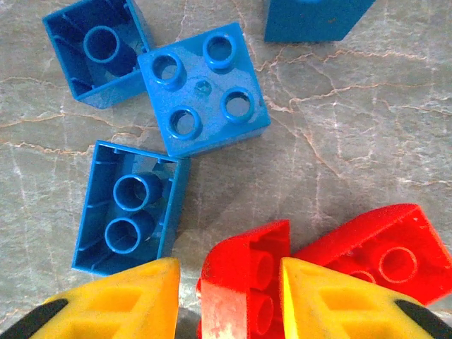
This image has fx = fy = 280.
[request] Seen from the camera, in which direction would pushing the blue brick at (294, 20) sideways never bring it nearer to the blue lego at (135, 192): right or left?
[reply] right
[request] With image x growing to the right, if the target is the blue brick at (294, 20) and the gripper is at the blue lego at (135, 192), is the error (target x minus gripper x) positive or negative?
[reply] positive
